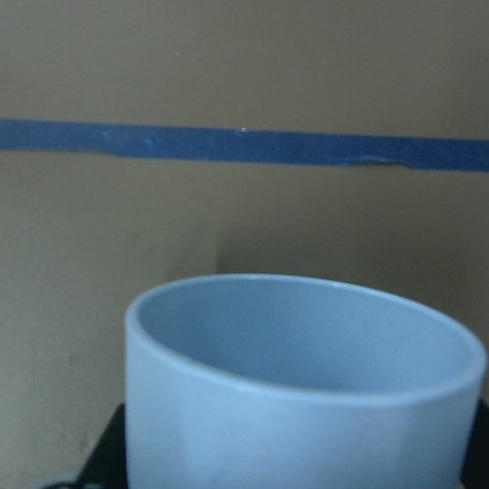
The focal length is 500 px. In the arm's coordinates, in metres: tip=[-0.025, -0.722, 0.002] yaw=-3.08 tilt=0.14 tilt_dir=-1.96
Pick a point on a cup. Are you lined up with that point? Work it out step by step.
Cup: at (260, 407)
Going straight down, the gripper lands at: (296, 411)
Offset right in the image ≈ -0.015 m
Offset up in the image ≈ 0.024 m
Image right, in the arm's axes = (cos(yaw), sin(yaw)) = (cos(-3.08), sin(-3.08)) = (-0.998, -0.062)
Image up, in the arm's axes = (-sin(yaw), cos(yaw)) = (0.062, -0.998)
Move = offset right × image right + offset up × image up = -0.015 × (-0.998, -0.062) + 0.024 × (0.062, -0.998) = (0.016, -0.023) m
Target = tip + move = (-0.025, -0.722) + (0.016, -0.023) = (-0.009, -0.745) m
Distance to move = √(0.016² + (-0.023)²) = 0.028 m
Lined up (within 0.02 m)? 0.028 ≥ 0.02, so no
